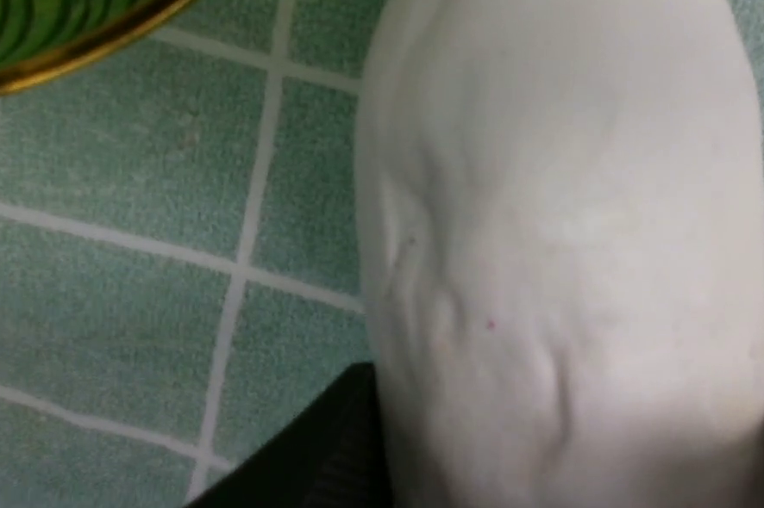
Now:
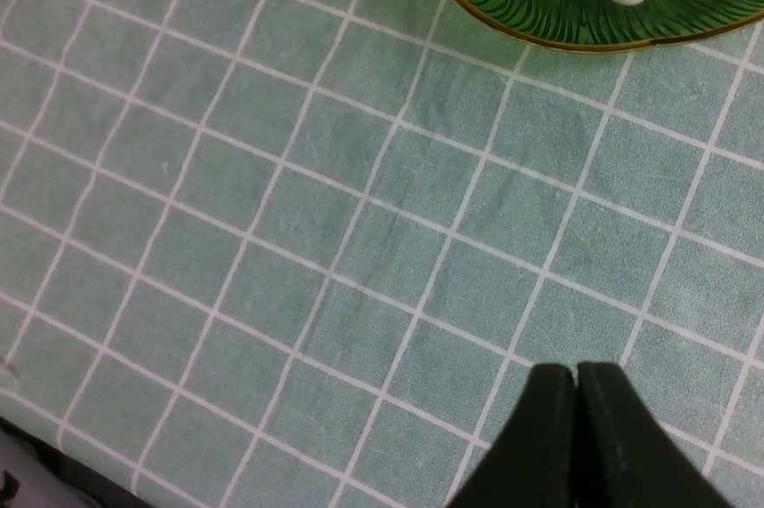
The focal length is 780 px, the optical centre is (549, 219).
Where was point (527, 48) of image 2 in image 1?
out of view
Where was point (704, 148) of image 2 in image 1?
[230, 274]
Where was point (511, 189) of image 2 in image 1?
out of view
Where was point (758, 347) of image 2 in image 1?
out of view
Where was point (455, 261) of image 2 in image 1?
out of view
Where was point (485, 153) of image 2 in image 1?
out of view
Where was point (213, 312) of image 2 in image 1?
out of view
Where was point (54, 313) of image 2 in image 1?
out of view
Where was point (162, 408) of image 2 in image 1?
out of view
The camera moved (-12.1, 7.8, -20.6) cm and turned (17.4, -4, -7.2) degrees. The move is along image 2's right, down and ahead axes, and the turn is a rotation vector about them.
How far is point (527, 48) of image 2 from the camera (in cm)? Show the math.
Match in image 1: out of view, so can't triangulate
Estimated depth ≈ 36.6 cm
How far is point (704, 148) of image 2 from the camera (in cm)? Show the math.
Match in image 1: (230, 274)
Lens distortion: small
Corrected for the turn = (230, 274) rotated by (-17.4, 4, 7.2) degrees = (255, 480)
Parallax in x = 255 − 704 = -449 px
Pixels from centre = 255 − 549 = -294 px
Depth = (focal length × move right − pixels from centre × move ahead) ÷ parallax = (780 × (-12.1) − (-294) × (-20.6)) ÷ (-449) = (-9438 − 6056.4) ÷ (-449) = -15494.4 ÷ (-449) = 34.5 cm
